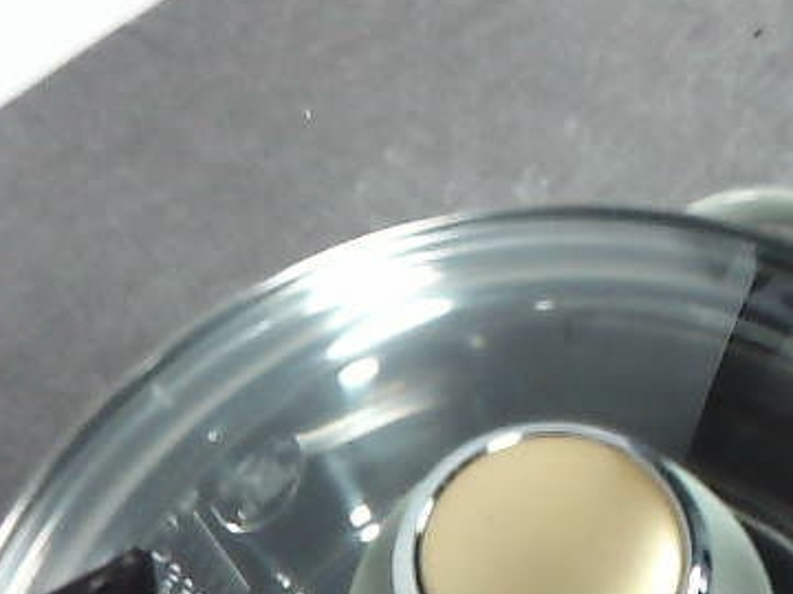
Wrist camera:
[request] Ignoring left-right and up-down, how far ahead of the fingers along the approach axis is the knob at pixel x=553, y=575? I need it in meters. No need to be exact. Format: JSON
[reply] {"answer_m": 0.01}
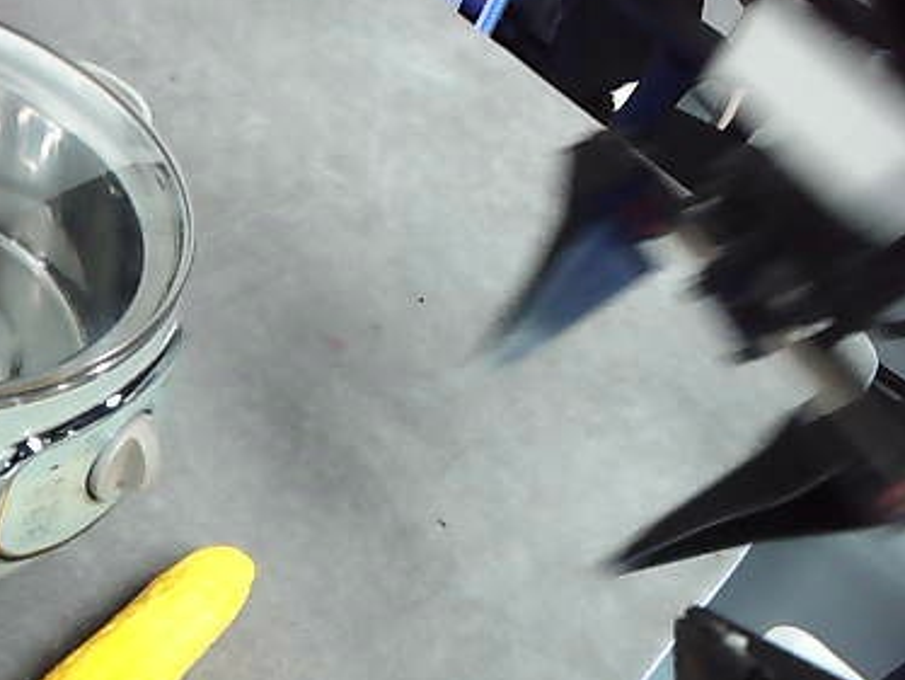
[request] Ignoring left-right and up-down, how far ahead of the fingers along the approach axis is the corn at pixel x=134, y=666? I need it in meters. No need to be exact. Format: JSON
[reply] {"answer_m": 0.25}
